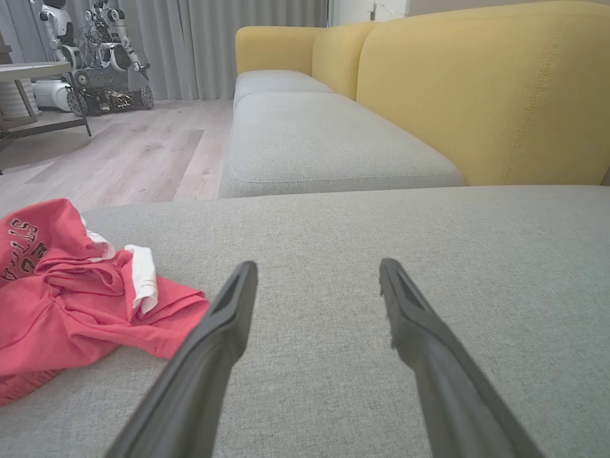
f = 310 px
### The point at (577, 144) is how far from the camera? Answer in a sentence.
From the viewpoint of this photo, the point at (577, 144) is 2.0 ft away.

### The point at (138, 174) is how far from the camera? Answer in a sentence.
From the viewpoint of this photo, the point at (138, 174) is 5.1 ft away.

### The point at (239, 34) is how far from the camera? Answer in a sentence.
From the viewpoint of this photo, the point at (239, 34) is 8.6 ft away.

